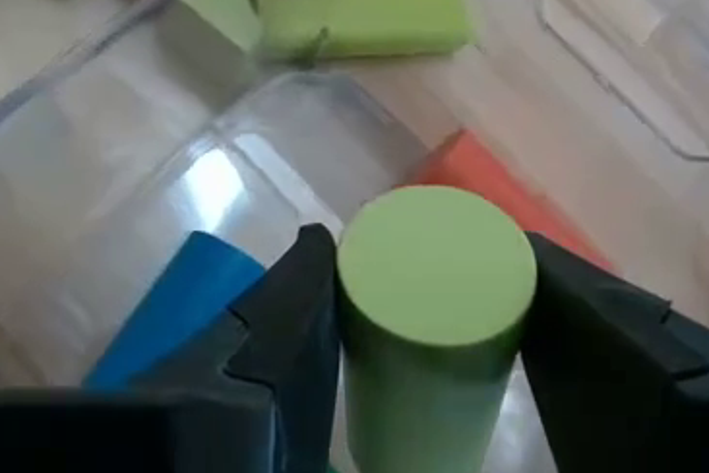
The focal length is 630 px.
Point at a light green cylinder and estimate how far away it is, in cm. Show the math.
Location: (434, 252)
Edge pixels: (343, 340), (518, 340)
Span in pixels = 518 - 343 = 175 px
True span: about 2.5 cm
Distance = focal length * true span / span in pixels = 630 * 2.5 / 175 = 9.0 cm
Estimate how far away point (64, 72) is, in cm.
18.6
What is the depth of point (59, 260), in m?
0.171
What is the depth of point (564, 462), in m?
0.083
